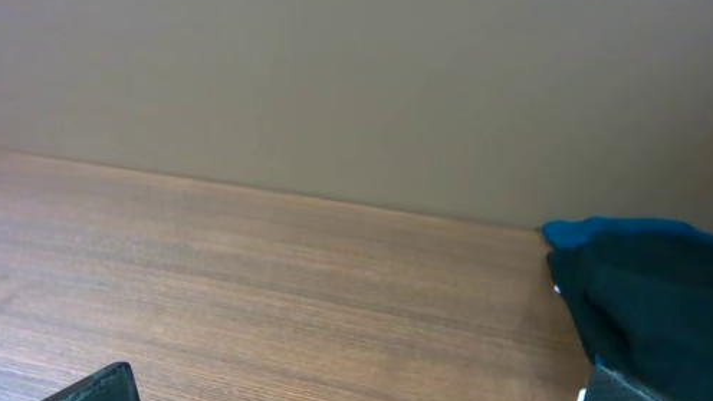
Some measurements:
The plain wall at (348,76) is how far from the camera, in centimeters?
The depth is 58.3 cm.
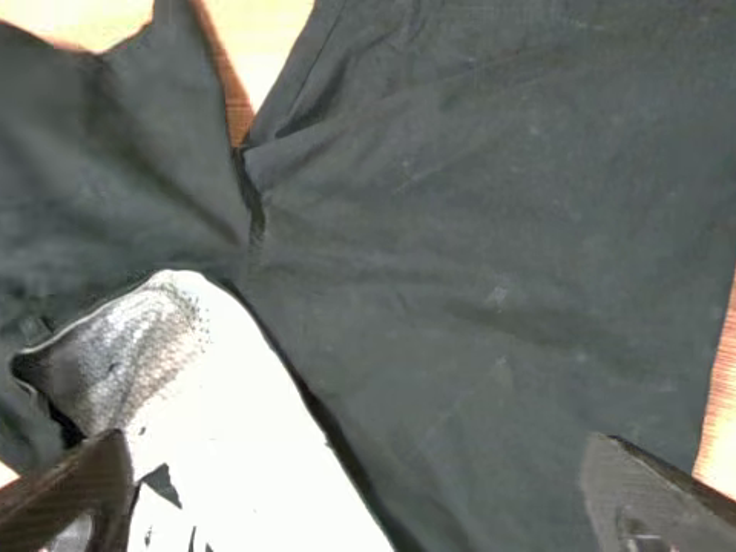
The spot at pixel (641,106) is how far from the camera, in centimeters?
The depth is 26.2 cm.
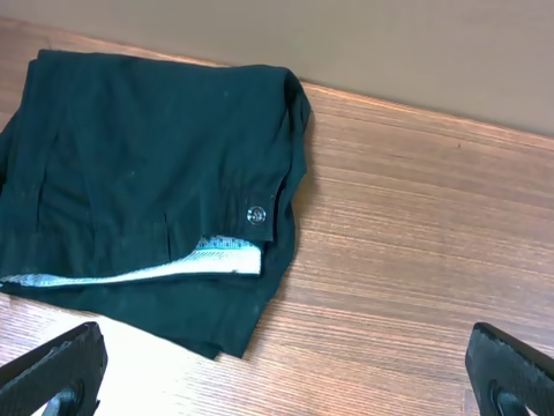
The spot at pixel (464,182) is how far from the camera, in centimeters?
The depth is 37.9 cm.
